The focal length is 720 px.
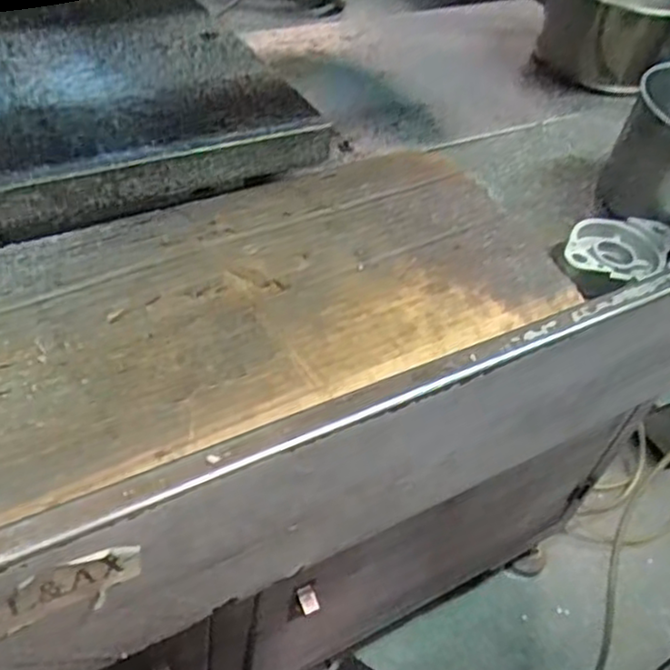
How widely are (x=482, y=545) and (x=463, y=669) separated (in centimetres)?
28.5

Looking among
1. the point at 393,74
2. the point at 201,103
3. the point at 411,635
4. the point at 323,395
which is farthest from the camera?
the point at 411,635

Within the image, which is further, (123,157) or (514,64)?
(514,64)

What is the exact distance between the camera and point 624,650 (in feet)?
3.971

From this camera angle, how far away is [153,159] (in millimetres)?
463

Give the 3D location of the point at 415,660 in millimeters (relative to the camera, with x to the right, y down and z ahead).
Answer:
(131, 531, 1145)

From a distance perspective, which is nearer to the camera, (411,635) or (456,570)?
(456,570)

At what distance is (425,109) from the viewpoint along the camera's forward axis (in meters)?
0.679

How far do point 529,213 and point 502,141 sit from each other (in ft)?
0.347

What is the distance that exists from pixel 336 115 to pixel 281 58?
112 millimetres

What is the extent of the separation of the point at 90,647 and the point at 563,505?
86.4cm

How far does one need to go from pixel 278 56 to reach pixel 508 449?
17.84 inches

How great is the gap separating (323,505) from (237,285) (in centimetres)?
13.6

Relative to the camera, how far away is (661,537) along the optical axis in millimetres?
1385

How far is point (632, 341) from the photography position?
0.487m

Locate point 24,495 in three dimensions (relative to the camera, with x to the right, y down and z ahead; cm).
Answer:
(-13.9, 7.1, 31.3)

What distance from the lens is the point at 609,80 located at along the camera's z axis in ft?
2.411

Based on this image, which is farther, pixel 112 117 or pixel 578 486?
pixel 578 486

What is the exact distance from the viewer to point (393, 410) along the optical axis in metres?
0.365

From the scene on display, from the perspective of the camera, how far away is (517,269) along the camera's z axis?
475mm

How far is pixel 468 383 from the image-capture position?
1.293 feet

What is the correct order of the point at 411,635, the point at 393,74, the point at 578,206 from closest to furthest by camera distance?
the point at 578,206 → the point at 393,74 → the point at 411,635

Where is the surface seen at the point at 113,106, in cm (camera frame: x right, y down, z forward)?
(-14.9, -15.2, 49.5)
